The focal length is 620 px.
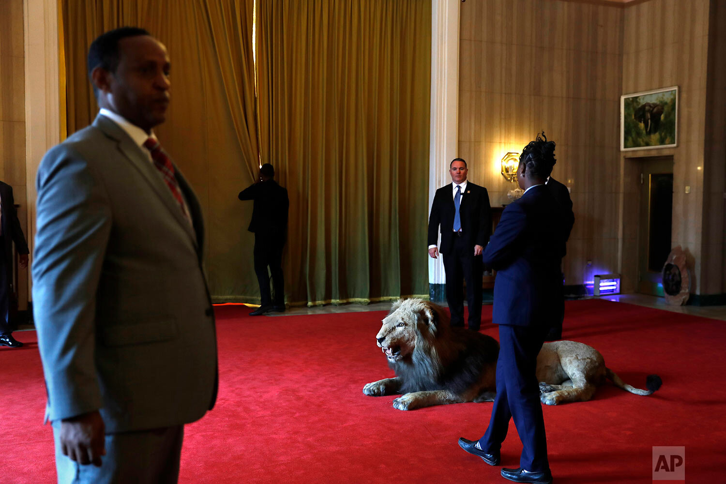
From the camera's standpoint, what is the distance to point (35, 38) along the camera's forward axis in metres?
6.67

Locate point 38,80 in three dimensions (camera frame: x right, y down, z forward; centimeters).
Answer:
(-353, -176, 670)

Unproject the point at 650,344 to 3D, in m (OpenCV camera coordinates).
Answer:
(2.82, 1.00, 6.03)

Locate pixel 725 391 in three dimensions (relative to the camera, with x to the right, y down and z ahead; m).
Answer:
(2.61, 1.08, 4.43)

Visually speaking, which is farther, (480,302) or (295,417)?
(480,302)

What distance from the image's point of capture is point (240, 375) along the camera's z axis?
4.80 metres

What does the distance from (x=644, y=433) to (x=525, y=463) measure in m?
1.12

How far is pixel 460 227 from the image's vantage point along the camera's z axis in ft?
21.8

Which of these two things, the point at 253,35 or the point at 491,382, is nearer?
the point at 491,382

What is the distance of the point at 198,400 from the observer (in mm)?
1540

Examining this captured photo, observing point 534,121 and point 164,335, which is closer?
point 164,335

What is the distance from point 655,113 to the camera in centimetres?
910

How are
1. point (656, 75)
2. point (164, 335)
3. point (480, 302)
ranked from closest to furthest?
point (164, 335) → point (480, 302) → point (656, 75)

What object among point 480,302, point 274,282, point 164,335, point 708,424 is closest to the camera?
point 164,335

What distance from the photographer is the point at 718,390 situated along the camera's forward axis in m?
4.45

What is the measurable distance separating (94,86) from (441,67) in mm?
7531

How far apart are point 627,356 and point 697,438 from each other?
2.09 metres

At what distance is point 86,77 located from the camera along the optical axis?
7105 millimetres

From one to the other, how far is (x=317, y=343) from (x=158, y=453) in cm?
450

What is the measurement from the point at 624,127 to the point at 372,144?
4.12 m

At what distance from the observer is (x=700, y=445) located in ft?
11.1

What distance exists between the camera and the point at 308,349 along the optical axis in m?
5.73

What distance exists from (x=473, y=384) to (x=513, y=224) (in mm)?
1616
